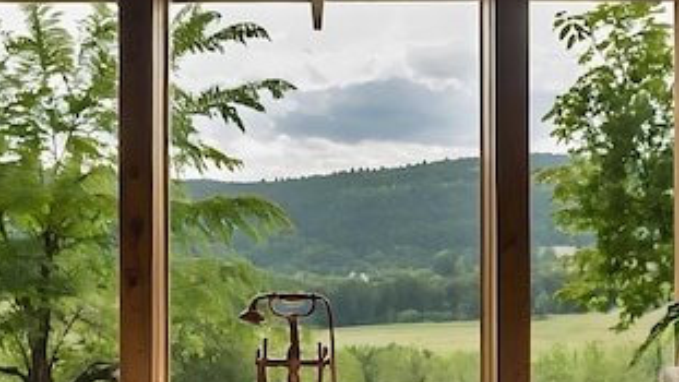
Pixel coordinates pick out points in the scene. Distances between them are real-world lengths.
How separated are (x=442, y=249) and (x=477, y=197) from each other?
244 millimetres

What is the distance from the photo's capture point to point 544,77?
4036mm

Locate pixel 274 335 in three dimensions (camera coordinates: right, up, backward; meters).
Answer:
(-0.25, -0.55, -3.90)

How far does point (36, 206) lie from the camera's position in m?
3.87

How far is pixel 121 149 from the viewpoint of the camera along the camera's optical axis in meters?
3.83

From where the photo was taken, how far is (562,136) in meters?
4.01

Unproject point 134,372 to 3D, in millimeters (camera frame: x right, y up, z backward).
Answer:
(-762, -673, -3753)

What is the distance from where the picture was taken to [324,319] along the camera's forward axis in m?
3.91

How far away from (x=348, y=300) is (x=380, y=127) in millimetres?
678

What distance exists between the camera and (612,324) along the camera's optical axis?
3.96m

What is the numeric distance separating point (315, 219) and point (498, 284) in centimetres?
73

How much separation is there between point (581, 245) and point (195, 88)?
1588 mm

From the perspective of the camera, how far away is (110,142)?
13.0 feet

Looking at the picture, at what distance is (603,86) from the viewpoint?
13.3 ft

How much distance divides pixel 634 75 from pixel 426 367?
1377 mm

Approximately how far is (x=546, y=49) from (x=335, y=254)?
1.13m

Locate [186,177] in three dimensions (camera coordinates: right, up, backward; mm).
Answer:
(-593, 51, -3976)

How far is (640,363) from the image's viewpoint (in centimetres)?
397
